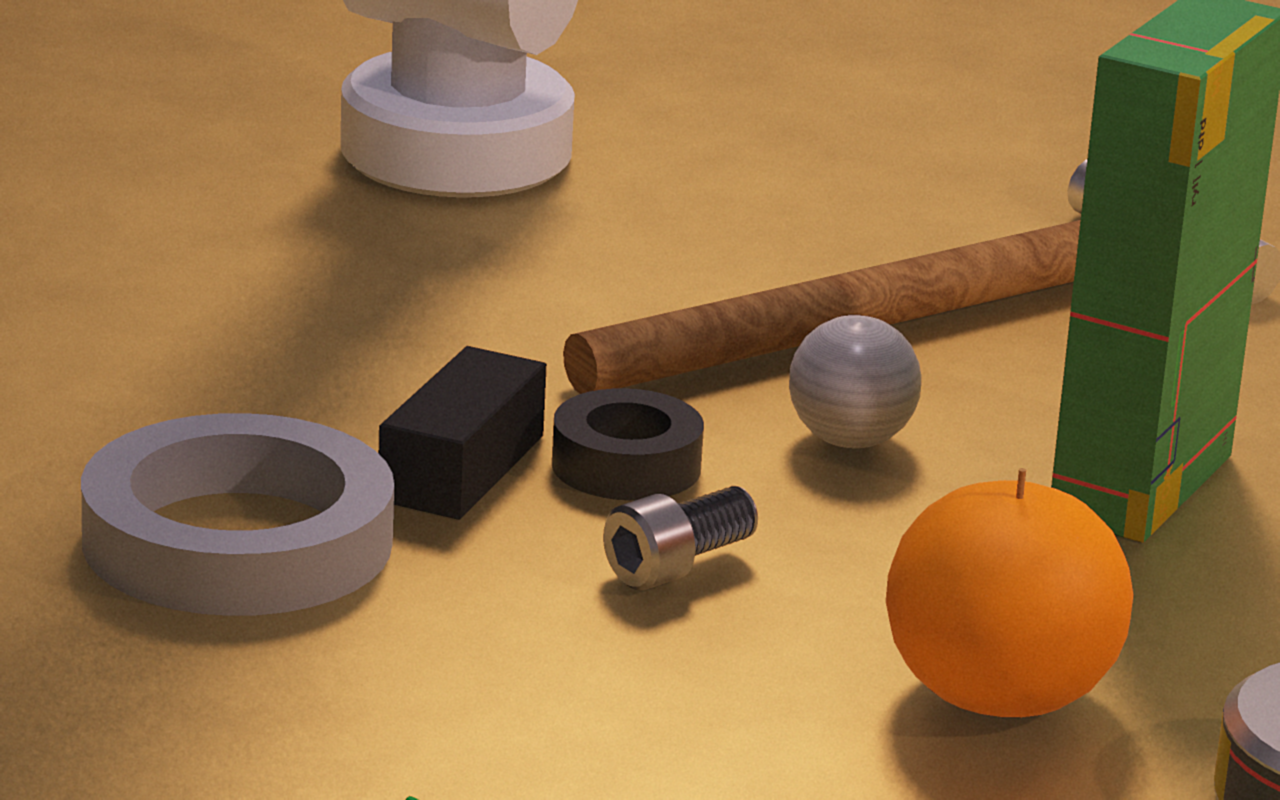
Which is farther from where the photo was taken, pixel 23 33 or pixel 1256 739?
pixel 23 33

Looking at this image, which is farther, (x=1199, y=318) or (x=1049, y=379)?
(x=1049, y=379)

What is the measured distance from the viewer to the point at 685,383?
149.8 centimetres

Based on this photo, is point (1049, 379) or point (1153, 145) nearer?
point (1153, 145)

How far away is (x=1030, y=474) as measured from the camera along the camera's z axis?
56.73 inches

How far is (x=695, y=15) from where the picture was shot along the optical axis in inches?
74.23

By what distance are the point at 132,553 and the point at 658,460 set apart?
0.20 m

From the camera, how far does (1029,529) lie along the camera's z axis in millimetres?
1239

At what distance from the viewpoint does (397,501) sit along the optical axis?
138.9 centimetres

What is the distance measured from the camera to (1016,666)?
4.052 ft

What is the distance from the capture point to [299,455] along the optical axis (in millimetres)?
1381

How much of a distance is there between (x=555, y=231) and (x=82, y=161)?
0.22 metres

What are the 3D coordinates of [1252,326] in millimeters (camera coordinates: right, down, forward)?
(254, -30, 1577)

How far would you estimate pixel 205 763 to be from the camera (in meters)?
1.22

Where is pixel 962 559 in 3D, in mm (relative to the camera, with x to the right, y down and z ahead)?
(105, 52, 1237)

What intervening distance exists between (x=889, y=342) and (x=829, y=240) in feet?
0.69

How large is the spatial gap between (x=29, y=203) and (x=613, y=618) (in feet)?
1.40
